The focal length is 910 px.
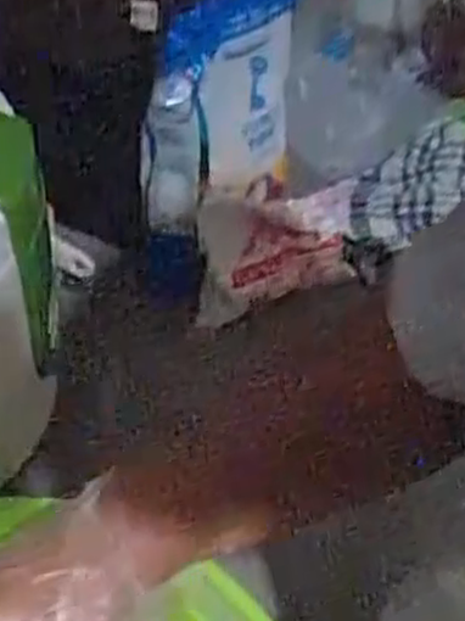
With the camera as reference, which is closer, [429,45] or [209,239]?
[209,239]

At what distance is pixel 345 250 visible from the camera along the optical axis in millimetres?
818

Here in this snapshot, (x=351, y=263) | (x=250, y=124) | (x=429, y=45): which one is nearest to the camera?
(x=250, y=124)

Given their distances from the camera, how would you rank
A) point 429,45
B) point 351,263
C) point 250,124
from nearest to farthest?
point 250,124, point 351,263, point 429,45

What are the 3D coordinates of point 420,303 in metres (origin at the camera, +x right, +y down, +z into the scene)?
(0.086, -0.002, 0.430)

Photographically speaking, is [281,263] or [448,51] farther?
[448,51]

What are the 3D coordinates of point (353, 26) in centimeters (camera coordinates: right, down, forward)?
(13.2, -30.7, 108.9)

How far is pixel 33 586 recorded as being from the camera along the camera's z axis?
341 millimetres

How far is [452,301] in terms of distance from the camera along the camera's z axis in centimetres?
42.2

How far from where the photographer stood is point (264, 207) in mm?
771

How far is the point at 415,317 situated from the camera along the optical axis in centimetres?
43.1

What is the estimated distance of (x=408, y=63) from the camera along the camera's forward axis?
1044 mm

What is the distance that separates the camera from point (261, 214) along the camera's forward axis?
0.768 m

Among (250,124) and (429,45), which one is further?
(429,45)

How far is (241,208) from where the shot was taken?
2.483 feet

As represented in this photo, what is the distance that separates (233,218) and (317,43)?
0.412 meters

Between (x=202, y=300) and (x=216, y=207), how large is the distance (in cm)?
7.4

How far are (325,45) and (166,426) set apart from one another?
0.608 meters

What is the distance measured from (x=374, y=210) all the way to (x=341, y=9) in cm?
33.3

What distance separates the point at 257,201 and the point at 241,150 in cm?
4.5

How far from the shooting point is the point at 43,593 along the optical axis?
1.114ft

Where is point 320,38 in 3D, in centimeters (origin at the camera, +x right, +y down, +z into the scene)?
(9.6, -29.6, 109.4)

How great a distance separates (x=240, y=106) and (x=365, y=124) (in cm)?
32.1
